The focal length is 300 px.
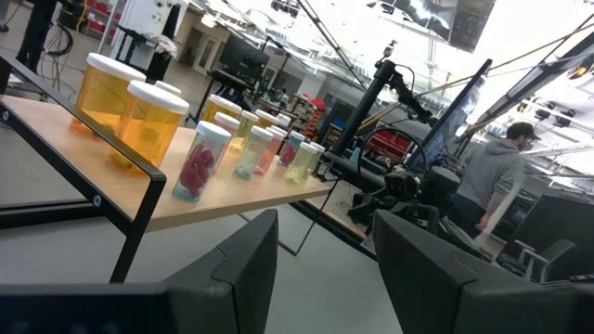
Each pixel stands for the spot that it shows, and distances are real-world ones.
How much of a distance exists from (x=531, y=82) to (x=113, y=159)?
349.4 cm

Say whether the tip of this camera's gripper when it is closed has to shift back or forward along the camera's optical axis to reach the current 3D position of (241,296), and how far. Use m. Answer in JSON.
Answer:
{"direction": "back", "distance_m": 0.047}

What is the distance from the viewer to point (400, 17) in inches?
122.47

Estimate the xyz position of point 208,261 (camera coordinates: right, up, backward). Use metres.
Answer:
(-0.021, -0.021, -0.068)

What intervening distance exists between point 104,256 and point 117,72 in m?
0.20

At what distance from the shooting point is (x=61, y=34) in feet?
9.26

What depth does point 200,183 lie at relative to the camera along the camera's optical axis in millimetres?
256

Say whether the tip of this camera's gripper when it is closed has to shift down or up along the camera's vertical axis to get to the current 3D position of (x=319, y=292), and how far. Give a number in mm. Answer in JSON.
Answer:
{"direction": "down", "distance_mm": 151}

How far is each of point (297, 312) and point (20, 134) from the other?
0.32 metres

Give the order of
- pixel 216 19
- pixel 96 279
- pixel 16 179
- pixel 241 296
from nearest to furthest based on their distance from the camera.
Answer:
1. pixel 241 296
2. pixel 96 279
3. pixel 16 179
4. pixel 216 19

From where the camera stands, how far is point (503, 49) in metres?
2.90

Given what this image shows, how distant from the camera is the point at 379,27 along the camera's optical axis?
3189mm

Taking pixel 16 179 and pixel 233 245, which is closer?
pixel 233 245

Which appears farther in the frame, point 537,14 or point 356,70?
point 356,70

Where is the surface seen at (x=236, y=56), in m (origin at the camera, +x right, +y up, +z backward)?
(-0.751, 1.348, -3.550)

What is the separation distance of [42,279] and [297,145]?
1.190 feet

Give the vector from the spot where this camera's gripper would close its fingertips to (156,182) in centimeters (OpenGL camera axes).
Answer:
(-9.3, 1.2, -6.4)

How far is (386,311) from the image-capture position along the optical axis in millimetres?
440

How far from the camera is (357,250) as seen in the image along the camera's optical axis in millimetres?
592

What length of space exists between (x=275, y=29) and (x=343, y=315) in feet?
11.58

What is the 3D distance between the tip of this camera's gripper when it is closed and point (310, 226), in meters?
0.50

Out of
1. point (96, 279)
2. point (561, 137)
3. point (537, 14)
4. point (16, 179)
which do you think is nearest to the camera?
point (96, 279)

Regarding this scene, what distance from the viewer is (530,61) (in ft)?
9.24

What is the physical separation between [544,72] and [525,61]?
0.23m

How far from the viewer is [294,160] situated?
500mm

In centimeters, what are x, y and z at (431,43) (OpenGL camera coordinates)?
(138.9, 134.0, -315.4)

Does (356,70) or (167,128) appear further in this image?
(356,70)
